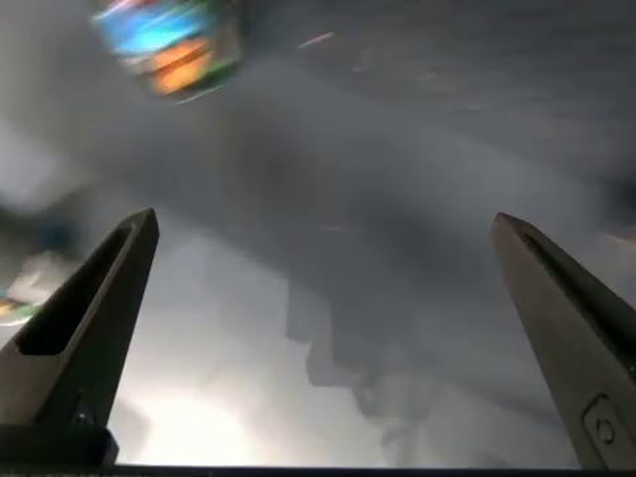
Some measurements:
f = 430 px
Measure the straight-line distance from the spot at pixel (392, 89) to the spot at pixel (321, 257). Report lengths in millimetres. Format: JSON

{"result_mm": 144}

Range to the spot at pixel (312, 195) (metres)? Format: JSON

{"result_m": 0.295}

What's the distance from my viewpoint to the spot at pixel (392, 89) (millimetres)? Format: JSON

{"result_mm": 326}

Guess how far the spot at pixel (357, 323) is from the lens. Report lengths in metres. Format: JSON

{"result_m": 0.261}

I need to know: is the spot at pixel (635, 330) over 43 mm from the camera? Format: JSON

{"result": true}

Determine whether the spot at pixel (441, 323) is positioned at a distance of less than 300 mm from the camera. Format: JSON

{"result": true}

